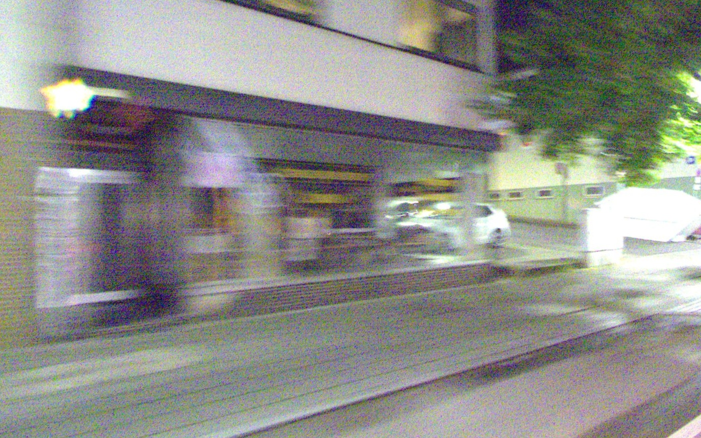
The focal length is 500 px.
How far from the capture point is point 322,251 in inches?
357

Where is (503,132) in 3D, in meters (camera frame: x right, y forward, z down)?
(3.26, 10.33, -1.78)

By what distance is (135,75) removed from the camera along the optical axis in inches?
253

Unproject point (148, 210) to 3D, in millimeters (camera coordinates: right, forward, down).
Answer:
(-3273, 8461, -144)

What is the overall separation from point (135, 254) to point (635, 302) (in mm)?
8377

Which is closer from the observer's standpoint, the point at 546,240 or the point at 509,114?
the point at 509,114

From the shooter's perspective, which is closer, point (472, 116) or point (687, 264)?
point (472, 116)

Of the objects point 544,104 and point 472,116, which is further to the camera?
point 472,116

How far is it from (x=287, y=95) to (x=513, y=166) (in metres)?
24.3

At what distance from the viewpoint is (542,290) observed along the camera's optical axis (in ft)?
30.1

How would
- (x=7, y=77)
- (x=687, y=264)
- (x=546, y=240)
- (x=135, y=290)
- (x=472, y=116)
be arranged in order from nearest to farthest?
(x=7, y=77) < (x=135, y=290) < (x=472, y=116) < (x=687, y=264) < (x=546, y=240)

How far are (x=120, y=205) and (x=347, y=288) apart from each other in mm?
3940

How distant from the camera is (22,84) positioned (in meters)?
5.79

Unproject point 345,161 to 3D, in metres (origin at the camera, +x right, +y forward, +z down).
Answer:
(-0.07, 8.30, -0.92)

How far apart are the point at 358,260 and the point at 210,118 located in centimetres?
449

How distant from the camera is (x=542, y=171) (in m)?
27.8

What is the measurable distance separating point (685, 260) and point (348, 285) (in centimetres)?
1069

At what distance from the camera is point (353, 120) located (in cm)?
807

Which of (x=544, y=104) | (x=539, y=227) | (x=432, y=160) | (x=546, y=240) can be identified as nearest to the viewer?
(x=544, y=104)

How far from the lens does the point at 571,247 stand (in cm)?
1542

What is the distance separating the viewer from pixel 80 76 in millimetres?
5882

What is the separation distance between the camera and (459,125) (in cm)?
974

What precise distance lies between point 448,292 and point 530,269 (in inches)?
128
